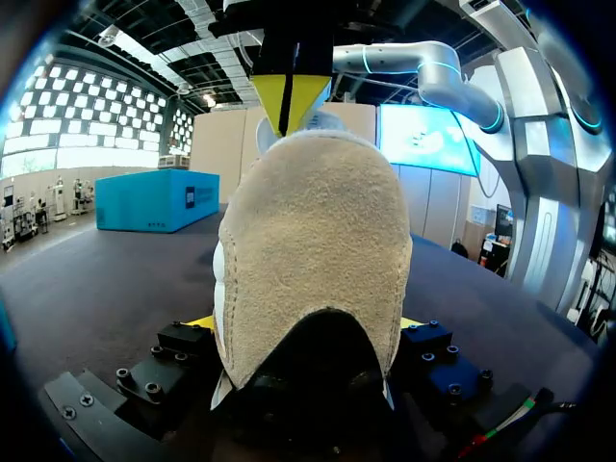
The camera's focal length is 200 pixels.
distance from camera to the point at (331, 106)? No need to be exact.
6 feet.
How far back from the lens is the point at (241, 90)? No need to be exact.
14 feet.
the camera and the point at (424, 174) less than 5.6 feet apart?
No.
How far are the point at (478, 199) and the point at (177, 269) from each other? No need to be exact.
11 feet.
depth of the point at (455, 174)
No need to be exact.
7 feet.
